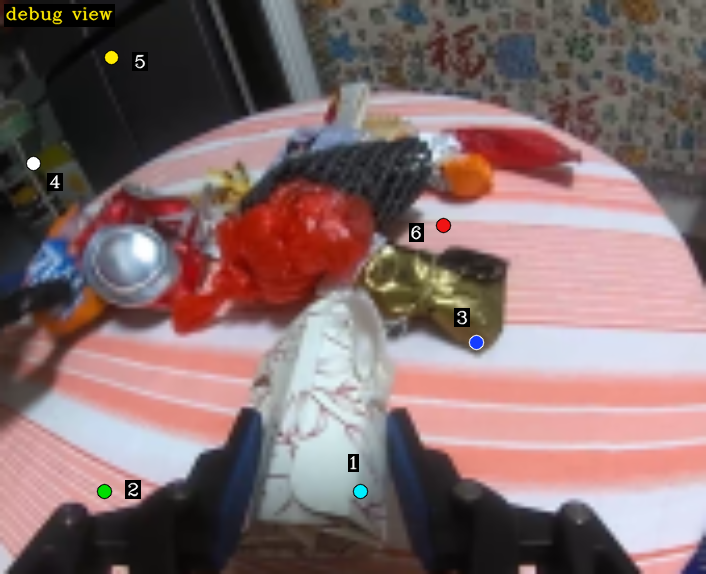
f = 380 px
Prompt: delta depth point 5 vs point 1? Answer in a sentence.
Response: Point 5 sits deeper in the scene than point 1, by 69.2cm.

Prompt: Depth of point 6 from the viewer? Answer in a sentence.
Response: Point 6 is at a depth of 24.4cm.

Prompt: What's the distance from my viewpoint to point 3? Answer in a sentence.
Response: The distance from the camera to point 3 is 16.6cm.

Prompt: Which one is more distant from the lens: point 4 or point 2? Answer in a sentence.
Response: From the camera's viewpoint, the farther of point 4 and point 2 is point 4.

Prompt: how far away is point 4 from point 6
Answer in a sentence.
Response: The direct distance between point 6 and point 4 works out to 207.5cm.

